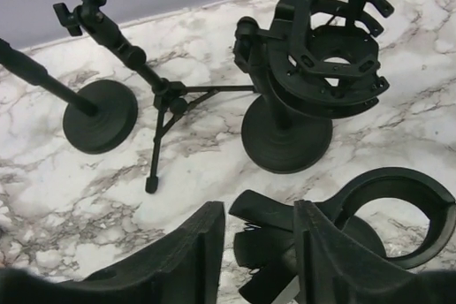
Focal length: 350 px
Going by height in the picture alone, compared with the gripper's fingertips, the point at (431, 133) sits higher.
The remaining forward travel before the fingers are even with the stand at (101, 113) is 10.9 in.
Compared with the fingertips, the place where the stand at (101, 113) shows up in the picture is higher.
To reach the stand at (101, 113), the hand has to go left.
